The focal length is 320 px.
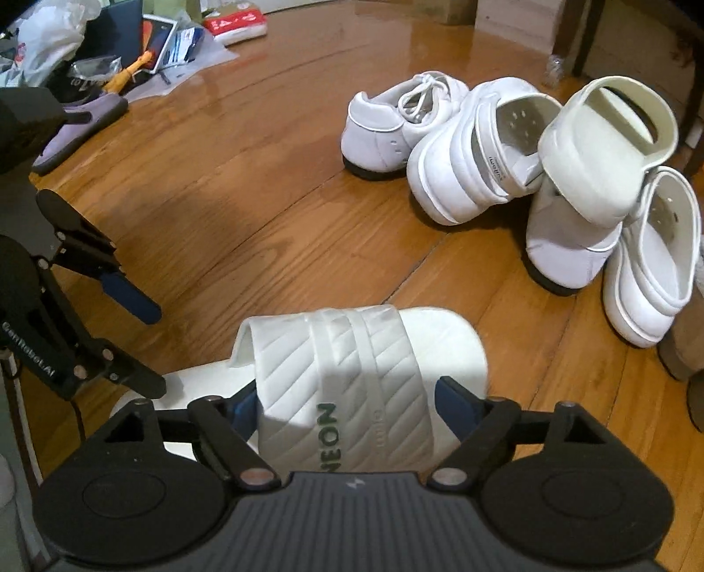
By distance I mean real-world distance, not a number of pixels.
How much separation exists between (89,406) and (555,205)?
41.9cm

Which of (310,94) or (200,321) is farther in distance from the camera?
(310,94)

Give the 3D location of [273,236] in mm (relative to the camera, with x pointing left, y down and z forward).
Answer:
(74, -60, 289)

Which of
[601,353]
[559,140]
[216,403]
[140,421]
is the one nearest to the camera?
[140,421]

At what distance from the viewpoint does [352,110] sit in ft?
0.94

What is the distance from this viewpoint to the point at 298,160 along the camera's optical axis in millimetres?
350

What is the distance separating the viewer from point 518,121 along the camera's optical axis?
0.829ft

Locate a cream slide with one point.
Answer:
[603,145]

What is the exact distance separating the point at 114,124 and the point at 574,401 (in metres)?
0.84

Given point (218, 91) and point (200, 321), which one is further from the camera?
point (218, 91)

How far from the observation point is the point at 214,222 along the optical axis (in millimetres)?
300

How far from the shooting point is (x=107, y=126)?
465 mm

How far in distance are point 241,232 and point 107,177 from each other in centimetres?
29.5

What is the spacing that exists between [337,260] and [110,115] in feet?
2.12

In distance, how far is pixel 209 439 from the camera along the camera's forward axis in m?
0.07

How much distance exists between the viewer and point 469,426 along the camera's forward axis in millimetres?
104

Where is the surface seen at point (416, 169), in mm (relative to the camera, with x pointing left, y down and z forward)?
(-53, -114, 263)

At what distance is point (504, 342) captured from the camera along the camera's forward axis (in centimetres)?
23.6

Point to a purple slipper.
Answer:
[79, 128]
